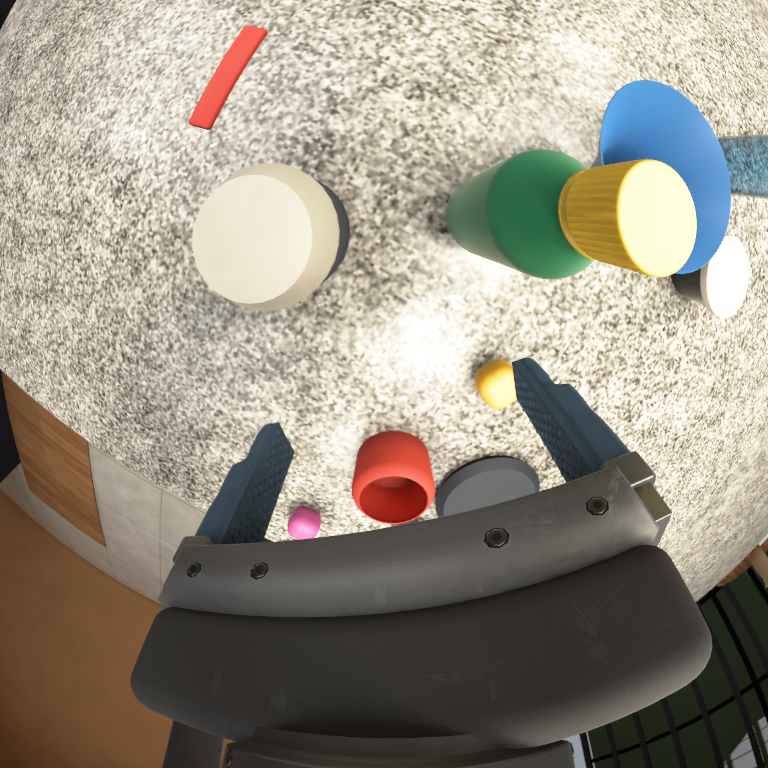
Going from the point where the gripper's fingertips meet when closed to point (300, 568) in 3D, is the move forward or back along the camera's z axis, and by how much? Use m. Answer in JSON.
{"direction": "back", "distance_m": 0.092}

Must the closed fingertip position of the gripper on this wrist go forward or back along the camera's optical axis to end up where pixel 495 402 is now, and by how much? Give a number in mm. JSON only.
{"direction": "forward", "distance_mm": 98}

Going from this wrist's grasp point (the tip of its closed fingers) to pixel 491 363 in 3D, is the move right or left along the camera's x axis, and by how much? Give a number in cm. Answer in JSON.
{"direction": "right", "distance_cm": 8.0}

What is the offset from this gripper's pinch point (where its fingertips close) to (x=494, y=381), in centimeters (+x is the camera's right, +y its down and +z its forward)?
(7.8, -1.4, 9.2)

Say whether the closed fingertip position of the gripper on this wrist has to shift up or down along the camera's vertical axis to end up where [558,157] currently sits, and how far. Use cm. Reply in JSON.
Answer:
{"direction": "up", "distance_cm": 10.1}

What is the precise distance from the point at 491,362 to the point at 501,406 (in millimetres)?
36

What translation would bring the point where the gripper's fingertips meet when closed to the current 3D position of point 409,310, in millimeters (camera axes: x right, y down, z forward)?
(14, -69, 101)

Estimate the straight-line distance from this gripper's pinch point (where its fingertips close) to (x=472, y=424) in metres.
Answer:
0.166

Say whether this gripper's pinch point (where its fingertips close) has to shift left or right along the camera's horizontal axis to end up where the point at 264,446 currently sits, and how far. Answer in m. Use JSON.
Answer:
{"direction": "left", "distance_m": 0.057}

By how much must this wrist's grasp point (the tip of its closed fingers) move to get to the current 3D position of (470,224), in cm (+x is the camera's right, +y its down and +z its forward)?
(3.9, -9.3, 0.2)

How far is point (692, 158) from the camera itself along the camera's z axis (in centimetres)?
11.8

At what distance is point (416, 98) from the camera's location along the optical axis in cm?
18.2

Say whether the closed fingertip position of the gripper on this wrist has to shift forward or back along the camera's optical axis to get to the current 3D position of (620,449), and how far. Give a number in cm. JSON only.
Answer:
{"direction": "back", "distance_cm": 7.8}

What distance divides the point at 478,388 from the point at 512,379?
0.091 ft

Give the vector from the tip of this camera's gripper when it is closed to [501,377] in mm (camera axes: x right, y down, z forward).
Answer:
(83, -17, 90)

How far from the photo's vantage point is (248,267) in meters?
0.163

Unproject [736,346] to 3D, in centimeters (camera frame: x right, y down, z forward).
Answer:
(43.3, -4.6, 25.3)

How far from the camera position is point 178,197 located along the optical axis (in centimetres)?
21.1

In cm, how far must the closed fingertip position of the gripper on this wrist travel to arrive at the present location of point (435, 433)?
16.0

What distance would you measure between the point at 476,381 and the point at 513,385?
3.0cm
